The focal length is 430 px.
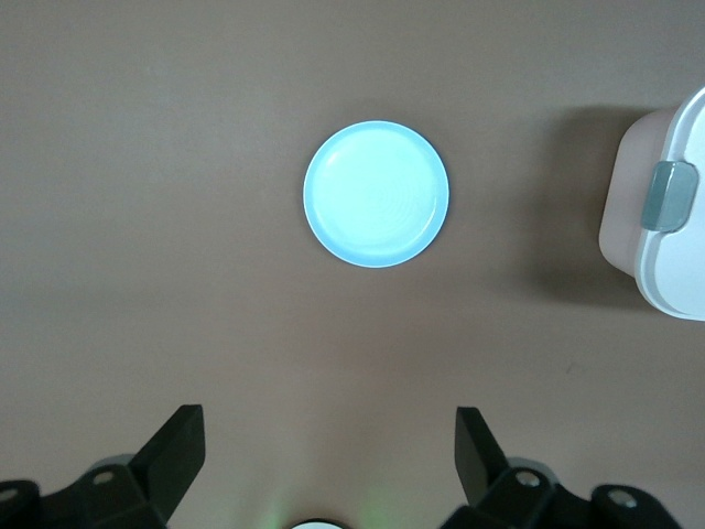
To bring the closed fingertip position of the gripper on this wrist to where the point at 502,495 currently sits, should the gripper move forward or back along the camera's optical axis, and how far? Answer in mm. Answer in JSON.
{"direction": "back", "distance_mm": 65}

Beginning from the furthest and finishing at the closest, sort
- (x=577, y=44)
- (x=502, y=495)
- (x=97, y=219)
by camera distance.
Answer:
(x=97, y=219) > (x=577, y=44) > (x=502, y=495)

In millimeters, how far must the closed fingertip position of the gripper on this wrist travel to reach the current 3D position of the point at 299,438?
538

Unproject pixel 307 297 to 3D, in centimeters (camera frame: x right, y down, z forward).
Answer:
(-6.7, 3.9, 60.1)

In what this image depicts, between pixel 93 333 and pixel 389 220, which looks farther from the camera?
pixel 93 333

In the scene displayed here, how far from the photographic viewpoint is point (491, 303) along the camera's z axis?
23.23 inches

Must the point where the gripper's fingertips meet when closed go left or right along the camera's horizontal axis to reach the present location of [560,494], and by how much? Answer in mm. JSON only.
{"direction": "right", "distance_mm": 60}

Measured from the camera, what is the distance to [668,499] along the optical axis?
65.3cm

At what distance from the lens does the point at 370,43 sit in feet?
1.696

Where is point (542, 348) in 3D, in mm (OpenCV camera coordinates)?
(265, 113, 603)

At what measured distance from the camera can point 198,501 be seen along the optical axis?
69.8 centimetres

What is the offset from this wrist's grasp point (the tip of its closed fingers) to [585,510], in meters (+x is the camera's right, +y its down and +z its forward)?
(0.065, -0.005, -0.064)

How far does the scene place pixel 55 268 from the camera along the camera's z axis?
0.609m

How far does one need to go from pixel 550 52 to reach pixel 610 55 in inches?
2.82

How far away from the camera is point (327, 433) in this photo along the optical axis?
65.4 cm

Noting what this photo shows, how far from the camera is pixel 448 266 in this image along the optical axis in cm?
58.0

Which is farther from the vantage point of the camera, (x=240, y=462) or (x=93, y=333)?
(x=240, y=462)

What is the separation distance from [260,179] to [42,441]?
56.2 centimetres

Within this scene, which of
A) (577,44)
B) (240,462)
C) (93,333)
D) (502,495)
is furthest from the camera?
(240,462)

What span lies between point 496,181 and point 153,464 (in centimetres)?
52.3

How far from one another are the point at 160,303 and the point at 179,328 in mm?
45

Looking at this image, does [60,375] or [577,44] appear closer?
[577,44]

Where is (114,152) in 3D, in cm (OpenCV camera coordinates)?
(-32.2, -15.5, 56.5)

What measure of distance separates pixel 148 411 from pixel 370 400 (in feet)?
1.139

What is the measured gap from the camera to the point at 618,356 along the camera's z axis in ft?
1.968

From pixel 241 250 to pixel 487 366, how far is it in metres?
0.385

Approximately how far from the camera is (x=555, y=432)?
2.082 ft
